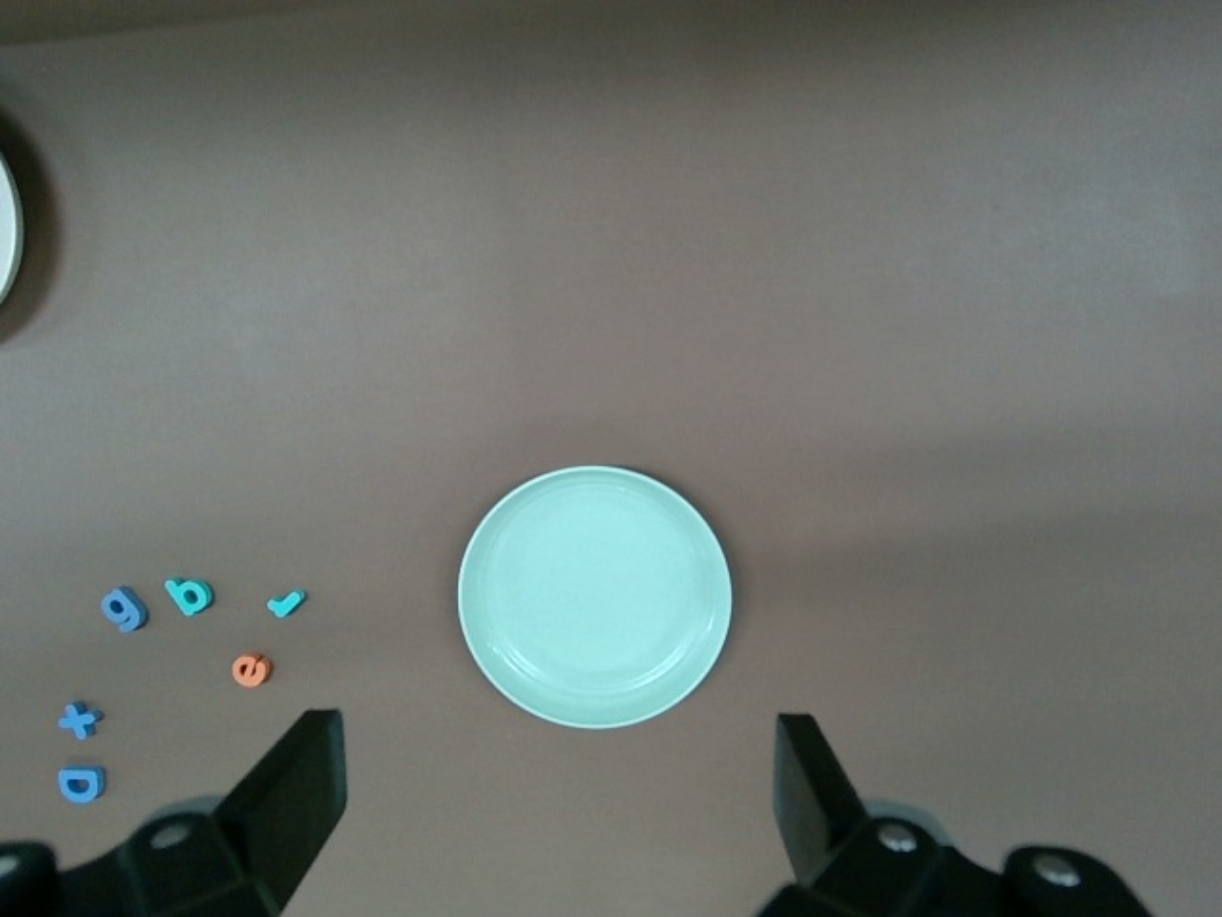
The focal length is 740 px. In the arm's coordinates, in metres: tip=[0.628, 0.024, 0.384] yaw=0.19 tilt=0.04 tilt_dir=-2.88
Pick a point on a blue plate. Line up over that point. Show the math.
Blue plate: pixel (596, 574)
Where the gripper would land: (618, 482)
Error right in the picture ≈ -0.018 m
Error up in the picture ≈ -0.071 m
Picture right, in the arm's axes = (cos(yaw), sin(yaw)) = (cos(0.19), sin(0.19)) = (0.982, 0.189)
Picture up, in the arm's axes = (-sin(yaw), cos(yaw)) = (-0.189, 0.982)
Move = error right · picture right + error up · picture up = -0.018 · (0.982, 0.189) + (-0.071) · (-0.189, 0.982) = (-0.004, -0.073) m
Target = tip + move = (0.628, 0.024) + (-0.004, -0.073) = (0.624, -0.049) m
Distance to move = √((-0.004)² + (-0.073)²) = 0.073 m
Lined up before the move (within 0.02 m)? 0.073 ≥ 0.02, so no
